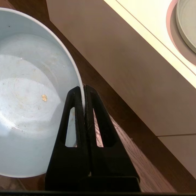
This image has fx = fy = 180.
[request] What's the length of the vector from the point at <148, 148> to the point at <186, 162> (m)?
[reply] 0.163 meters
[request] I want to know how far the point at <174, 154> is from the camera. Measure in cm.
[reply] 60.8 centimeters
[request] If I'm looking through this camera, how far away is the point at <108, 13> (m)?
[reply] 0.386 meters
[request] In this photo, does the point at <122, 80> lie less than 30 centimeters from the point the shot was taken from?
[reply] no
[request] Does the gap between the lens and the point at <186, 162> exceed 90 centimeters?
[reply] no
